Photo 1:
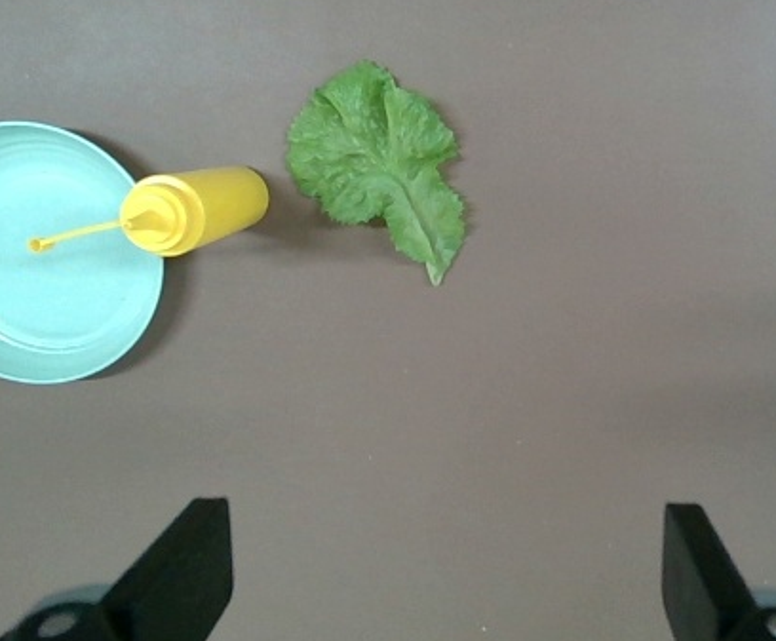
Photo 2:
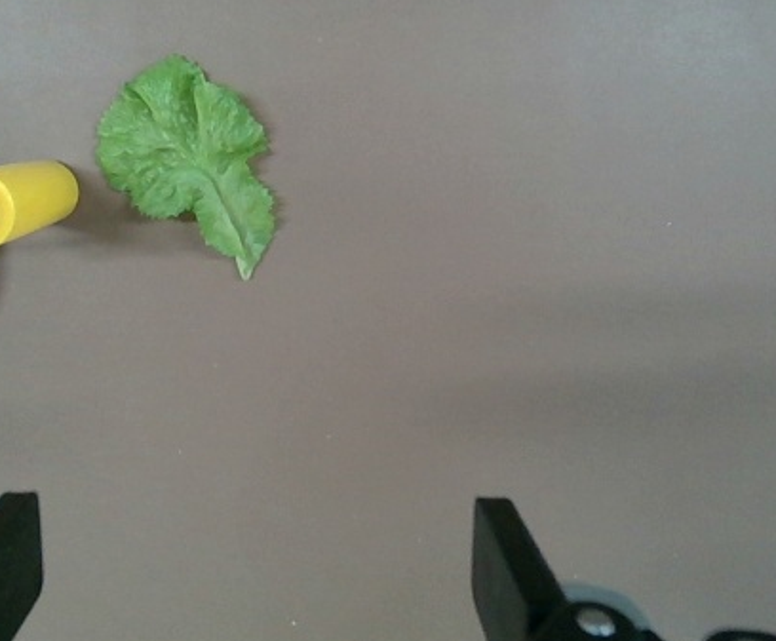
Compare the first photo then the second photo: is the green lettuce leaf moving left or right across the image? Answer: left
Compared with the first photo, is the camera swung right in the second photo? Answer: yes
